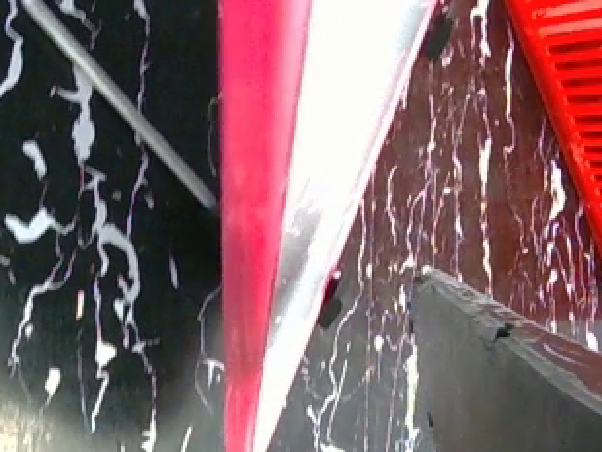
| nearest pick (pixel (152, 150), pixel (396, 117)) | pixel (152, 150) |
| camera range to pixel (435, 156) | 16.7 inches |
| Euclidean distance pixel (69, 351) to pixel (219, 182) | 3.4 inches |
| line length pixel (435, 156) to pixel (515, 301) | 5.5 inches |
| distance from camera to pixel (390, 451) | 15.3 inches |
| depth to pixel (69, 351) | 9.1 inches |
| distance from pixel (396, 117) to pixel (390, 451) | 6.5 inches |
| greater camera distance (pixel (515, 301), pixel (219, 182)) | pixel (515, 301) |
